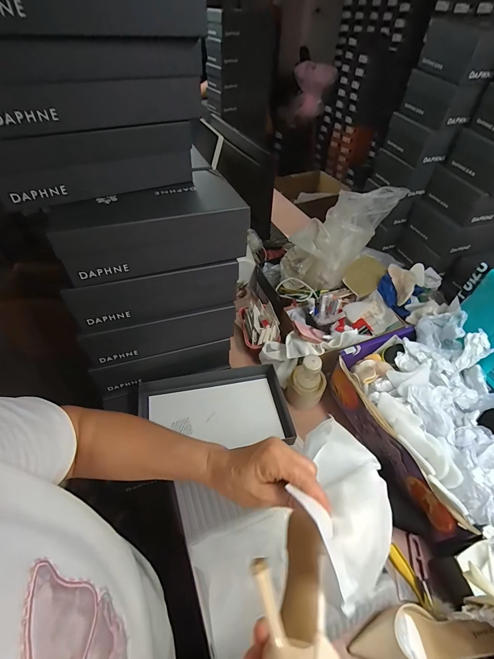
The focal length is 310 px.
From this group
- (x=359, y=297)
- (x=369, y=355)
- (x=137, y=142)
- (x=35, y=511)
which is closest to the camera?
(x=35, y=511)

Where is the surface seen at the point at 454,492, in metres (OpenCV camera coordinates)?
(0.358, 0.281, 0.535)

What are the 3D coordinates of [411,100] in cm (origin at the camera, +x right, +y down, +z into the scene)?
(47.1, -65.5, 88.6)

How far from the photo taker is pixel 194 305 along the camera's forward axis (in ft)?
1.97

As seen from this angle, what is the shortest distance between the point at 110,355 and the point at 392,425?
0.57 metres

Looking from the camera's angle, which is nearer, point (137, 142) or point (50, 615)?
point (50, 615)

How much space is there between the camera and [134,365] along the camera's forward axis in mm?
652

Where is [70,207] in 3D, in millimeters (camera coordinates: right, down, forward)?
(-285, -197, 500)

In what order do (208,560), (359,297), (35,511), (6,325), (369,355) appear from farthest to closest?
1. (6,325)
2. (359,297)
3. (369,355)
4. (208,560)
5. (35,511)

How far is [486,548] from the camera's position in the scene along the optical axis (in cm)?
58.4

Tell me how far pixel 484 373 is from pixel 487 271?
0.730 ft

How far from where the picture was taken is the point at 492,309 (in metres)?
0.66

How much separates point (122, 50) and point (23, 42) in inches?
4.70

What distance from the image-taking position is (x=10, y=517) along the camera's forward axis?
0.754ft

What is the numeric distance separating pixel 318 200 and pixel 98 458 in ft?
7.03

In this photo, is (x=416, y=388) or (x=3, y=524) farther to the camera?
(x=416, y=388)

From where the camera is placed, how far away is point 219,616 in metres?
0.50

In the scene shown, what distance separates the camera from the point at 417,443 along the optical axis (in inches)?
23.14

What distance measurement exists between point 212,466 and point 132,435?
0.366 ft

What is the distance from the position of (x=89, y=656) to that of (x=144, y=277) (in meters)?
0.45

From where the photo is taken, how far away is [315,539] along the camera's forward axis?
1.015ft

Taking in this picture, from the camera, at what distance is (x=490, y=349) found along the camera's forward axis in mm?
661

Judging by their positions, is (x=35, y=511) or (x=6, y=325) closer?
(x=35, y=511)
